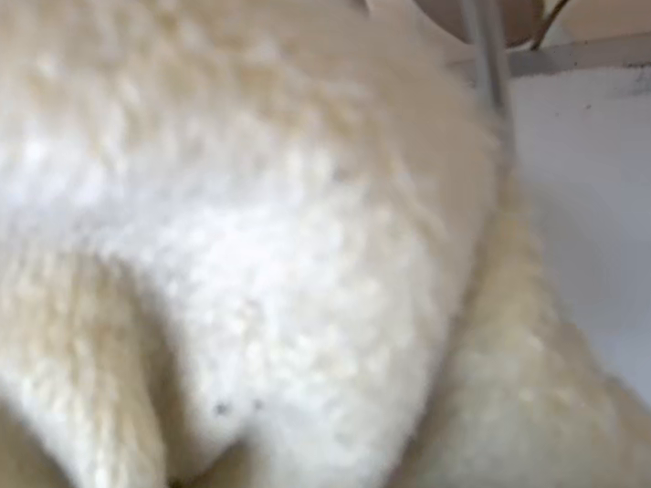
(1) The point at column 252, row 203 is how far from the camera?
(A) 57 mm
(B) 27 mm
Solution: (A)
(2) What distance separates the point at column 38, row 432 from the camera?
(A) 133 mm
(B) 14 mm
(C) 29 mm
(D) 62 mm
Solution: (D)
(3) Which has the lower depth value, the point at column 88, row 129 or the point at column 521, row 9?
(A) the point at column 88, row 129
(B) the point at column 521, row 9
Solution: (A)
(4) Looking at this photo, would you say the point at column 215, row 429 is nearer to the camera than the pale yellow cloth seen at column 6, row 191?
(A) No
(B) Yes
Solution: (A)
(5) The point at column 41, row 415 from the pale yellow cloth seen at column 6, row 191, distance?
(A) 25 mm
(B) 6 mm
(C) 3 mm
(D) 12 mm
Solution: (A)
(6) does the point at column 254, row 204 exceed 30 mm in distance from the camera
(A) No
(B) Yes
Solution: (B)
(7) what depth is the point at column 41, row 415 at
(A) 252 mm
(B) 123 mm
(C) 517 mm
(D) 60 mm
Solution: (D)
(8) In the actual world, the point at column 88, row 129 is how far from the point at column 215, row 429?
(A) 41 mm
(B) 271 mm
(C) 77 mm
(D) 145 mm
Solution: (A)
